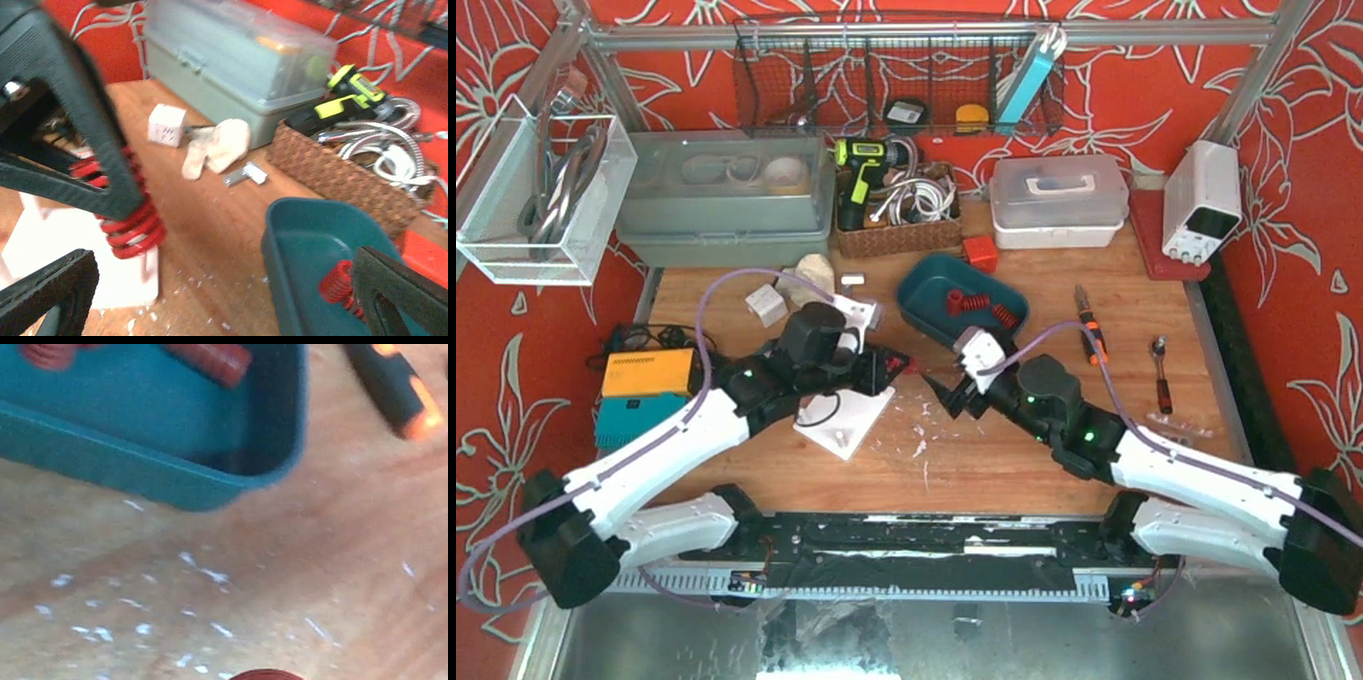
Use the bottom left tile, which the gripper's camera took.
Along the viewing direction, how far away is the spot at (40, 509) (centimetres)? 29.8 cm.
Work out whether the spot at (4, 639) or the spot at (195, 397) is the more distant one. The spot at (195, 397).
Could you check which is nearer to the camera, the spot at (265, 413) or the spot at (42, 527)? The spot at (42, 527).
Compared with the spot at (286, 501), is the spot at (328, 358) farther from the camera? Yes.
